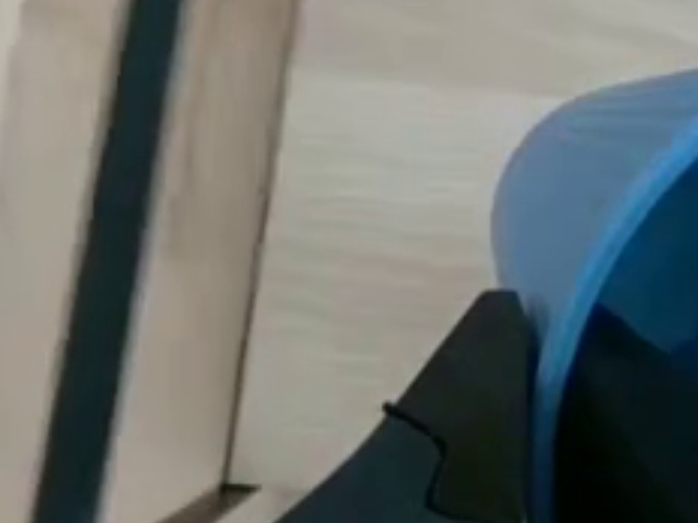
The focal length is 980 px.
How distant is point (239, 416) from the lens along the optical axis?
0.292 meters

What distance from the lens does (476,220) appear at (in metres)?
0.292

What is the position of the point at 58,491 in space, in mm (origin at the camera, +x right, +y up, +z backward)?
(-44, -35, -158)

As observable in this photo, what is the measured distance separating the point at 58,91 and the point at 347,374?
0.493 ft

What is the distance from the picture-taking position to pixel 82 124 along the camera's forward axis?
0.348 metres

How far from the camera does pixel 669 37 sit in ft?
0.960

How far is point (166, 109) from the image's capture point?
0.533 feet

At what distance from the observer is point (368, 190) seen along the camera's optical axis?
29.5cm

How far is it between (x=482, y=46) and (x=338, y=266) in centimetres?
8.1

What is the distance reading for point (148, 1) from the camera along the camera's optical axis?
16.3cm

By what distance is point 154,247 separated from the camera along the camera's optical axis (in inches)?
6.44

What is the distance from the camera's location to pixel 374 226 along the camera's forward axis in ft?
0.965

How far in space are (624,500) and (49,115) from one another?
0.313 m

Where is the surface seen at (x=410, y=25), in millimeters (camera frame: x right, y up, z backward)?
(20, 74, -298)

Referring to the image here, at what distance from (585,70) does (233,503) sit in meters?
0.164

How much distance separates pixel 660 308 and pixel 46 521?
10.9 centimetres

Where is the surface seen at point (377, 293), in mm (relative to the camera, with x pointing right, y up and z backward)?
(9, -9, -293)

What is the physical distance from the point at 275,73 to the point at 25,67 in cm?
10.7
